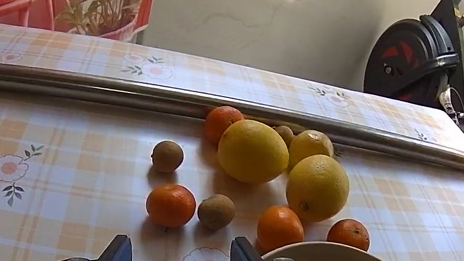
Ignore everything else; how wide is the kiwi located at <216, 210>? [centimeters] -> 2.9 cm.
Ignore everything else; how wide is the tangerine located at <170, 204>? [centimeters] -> 3.6 cm.
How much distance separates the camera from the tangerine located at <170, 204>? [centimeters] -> 26.4 cm.
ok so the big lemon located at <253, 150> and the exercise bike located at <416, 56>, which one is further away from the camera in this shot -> The exercise bike.
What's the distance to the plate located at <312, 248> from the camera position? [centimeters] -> 26.0 cm.
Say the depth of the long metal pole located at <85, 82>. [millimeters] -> 360 mm.
